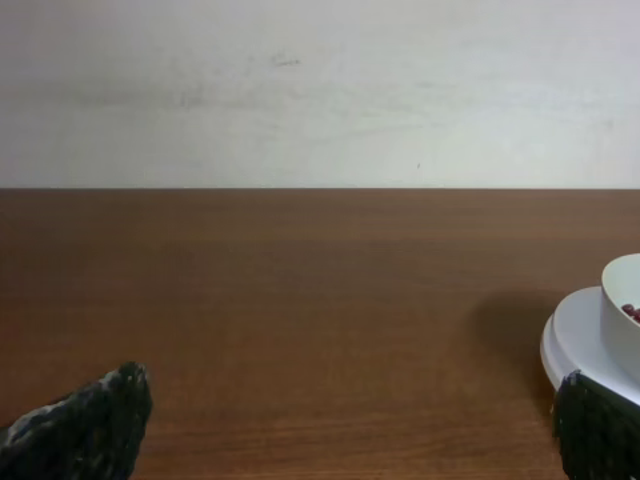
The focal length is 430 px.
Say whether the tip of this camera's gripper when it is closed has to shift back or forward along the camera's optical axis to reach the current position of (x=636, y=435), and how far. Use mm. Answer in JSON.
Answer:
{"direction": "back", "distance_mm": 30}

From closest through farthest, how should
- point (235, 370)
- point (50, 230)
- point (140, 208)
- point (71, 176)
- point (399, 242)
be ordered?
point (235, 370)
point (399, 242)
point (50, 230)
point (140, 208)
point (71, 176)

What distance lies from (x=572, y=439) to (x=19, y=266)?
50.7 centimetres

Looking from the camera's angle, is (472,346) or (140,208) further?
(140,208)

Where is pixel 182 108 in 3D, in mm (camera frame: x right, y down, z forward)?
(-177, -171, 580)

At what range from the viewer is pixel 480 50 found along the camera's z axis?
53.2 cm

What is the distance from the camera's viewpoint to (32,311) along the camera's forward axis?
393 millimetres

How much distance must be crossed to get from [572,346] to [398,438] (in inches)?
5.37

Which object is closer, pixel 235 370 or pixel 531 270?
pixel 235 370

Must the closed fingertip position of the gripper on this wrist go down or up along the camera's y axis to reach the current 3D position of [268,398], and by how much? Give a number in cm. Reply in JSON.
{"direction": "down", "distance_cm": 7.5}

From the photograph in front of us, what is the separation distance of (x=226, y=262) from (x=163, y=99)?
10.17 inches

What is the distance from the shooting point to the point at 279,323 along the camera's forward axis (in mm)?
371

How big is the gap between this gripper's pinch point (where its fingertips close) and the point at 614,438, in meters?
0.050

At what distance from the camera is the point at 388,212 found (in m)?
0.550

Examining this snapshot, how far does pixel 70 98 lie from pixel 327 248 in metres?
0.389

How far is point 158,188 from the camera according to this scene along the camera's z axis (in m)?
0.631

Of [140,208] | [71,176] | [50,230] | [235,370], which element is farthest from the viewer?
[71,176]

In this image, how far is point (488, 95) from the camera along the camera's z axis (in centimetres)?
55.8

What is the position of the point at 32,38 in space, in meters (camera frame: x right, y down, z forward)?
(-0.339, -0.240, 0.544)

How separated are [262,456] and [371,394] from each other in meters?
0.084

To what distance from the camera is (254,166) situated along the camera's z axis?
61.6 cm

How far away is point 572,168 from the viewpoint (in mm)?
600

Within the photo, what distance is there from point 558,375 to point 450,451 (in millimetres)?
95

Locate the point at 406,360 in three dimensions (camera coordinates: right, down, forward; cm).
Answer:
(6.7, 9.3, 32.8)

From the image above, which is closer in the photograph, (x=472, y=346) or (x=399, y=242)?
(x=472, y=346)

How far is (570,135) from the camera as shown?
57.7 centimetres

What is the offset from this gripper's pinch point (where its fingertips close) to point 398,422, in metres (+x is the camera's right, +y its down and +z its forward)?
(0.044, 0.086, 0.187)
